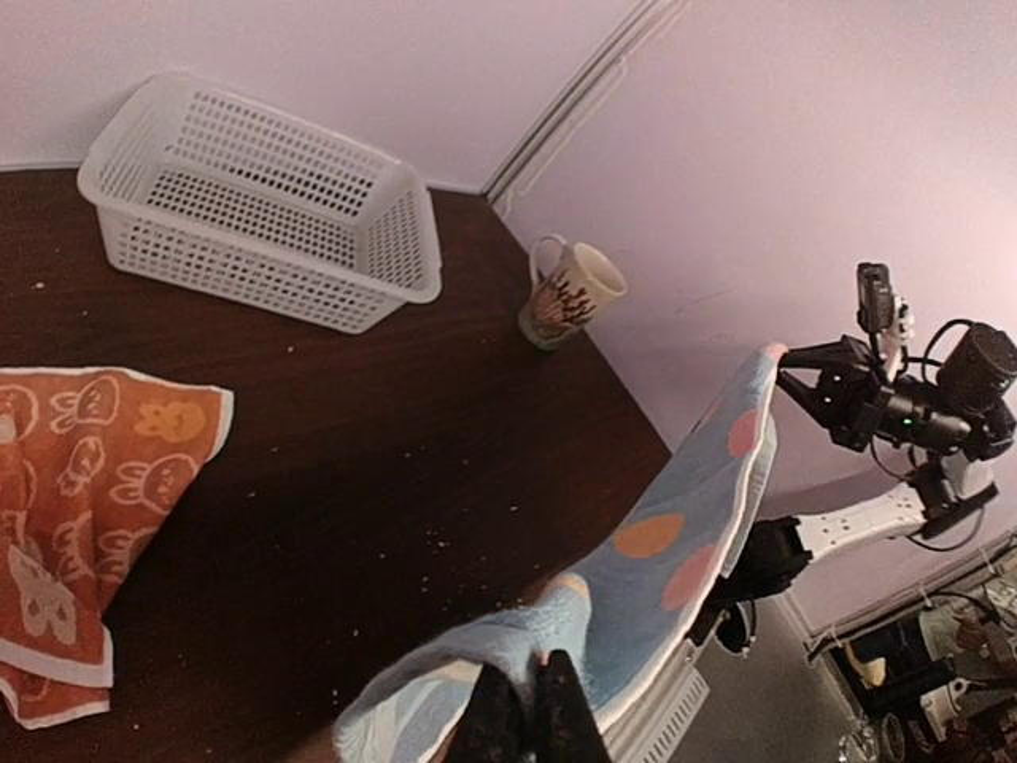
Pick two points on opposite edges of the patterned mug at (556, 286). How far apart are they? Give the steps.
Actual size ≈ 14.6 cm
Endpoints: (518, 317), (599, 253)
Size in pixels = √((599 - 518)² + (317 - 253)²) = 103 px
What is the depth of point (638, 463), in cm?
73.4
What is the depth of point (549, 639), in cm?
10.1
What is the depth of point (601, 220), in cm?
89.2
